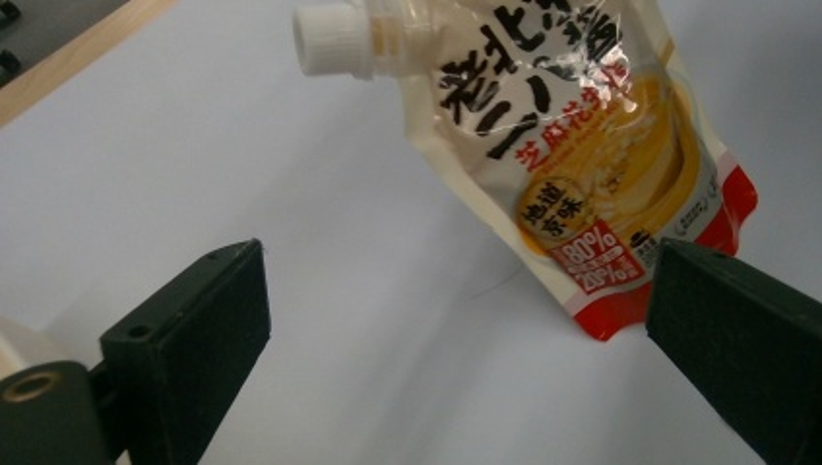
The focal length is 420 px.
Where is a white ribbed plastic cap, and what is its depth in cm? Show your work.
Position in the image: (332, 31)
Edge pixels: (295, 41), (371, 41)
Span in the image = 371 - 295 = 76 px
Actual span ≈ 2.0 cm
Depth = focal length · actual span / span in the image = 420 · 2.0 / 76 = 11.1 cm
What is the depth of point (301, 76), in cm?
27.8
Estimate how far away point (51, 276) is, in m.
0.220
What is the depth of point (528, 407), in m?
0.165
